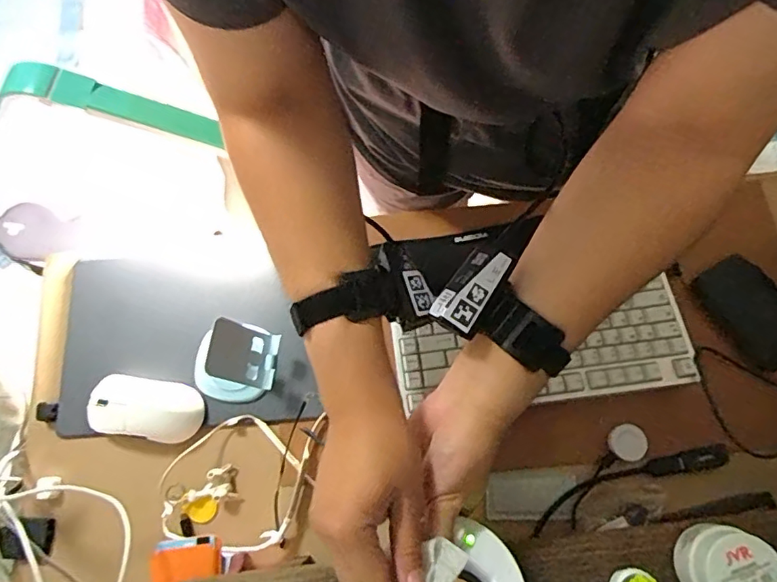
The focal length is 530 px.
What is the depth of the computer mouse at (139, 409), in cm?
56.6
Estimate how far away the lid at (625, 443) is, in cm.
55.2
